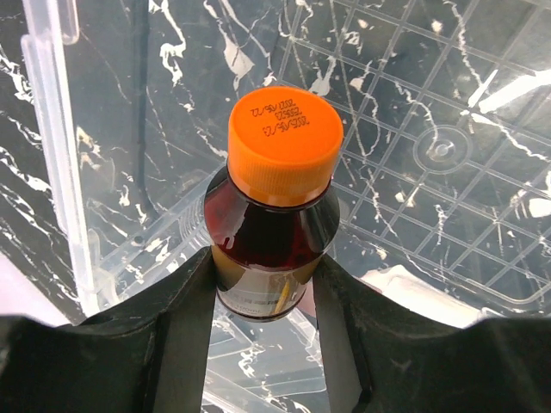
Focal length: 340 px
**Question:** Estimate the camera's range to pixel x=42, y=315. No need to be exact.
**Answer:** 46 centimeters

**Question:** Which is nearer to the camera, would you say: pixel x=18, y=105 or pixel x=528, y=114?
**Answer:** pixel x=528, y=114

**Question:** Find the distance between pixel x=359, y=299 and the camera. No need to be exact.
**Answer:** 8 centimeters

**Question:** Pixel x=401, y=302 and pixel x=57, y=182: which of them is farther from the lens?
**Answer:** pixel x=57, y=182

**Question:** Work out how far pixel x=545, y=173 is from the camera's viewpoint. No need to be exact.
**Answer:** 16 centimeters

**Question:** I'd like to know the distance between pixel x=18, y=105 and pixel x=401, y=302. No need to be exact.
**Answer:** 32 centimeters

